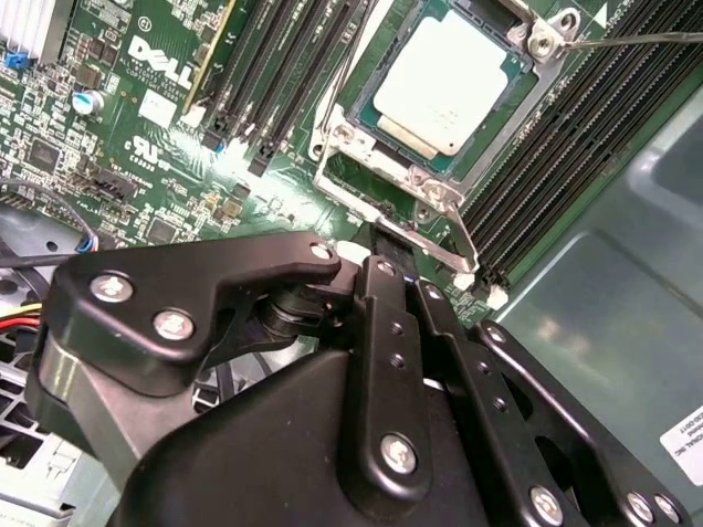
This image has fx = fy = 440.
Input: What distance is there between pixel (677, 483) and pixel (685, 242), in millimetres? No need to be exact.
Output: 80
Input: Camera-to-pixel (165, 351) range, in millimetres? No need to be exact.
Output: 66
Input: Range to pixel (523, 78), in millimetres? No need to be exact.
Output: 176
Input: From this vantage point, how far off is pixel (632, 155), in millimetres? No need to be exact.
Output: 191
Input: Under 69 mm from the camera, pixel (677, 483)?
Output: No
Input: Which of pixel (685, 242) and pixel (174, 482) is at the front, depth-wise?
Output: pixel (174, 482)
